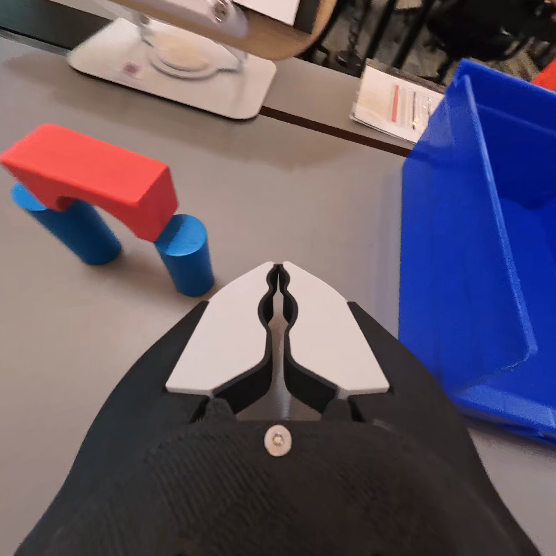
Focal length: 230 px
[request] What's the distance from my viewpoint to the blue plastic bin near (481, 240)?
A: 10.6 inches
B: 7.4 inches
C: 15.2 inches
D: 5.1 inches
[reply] D
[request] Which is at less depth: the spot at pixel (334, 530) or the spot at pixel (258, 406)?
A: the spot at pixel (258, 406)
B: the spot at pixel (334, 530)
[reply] B
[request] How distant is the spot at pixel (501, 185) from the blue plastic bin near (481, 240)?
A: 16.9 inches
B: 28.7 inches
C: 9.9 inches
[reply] C
